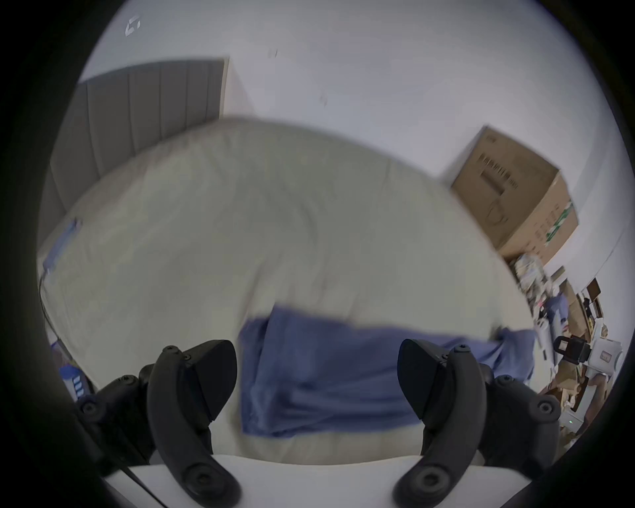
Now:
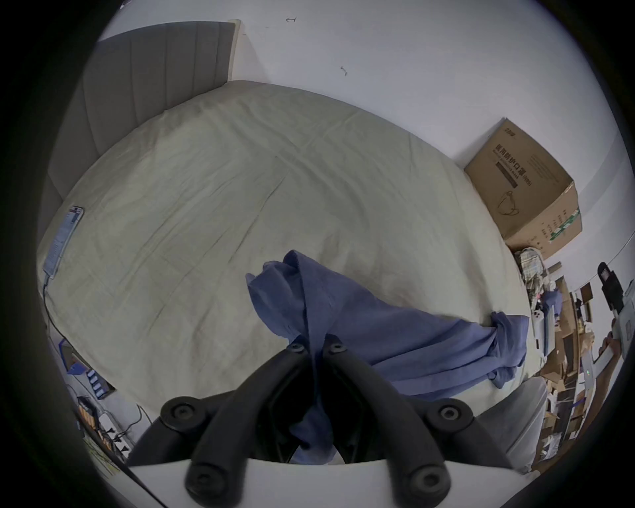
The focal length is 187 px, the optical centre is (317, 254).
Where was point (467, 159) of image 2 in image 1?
[453, 176]
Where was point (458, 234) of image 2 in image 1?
[436, 245]
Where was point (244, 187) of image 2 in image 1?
[211, 208]
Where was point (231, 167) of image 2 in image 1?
[204, 192]
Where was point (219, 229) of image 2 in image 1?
[183, 241]
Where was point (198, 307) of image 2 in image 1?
[154, 302]
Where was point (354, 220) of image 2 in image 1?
[309, 233]
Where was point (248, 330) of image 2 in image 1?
[190, 324]
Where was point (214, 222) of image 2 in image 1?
[180, 236]
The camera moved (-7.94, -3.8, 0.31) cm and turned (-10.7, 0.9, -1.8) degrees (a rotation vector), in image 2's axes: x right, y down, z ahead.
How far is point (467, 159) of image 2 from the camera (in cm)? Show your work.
Same point in image 1: (453, 176)
Lens distortion: too large to triangulate
Estimated depth ≈ 84.5 cm
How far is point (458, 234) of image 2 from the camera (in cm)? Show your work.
Same point in image 1: (436, 245)
Lens distortion: too large to triangulate
Estimated depth ≈ 40.8 cm
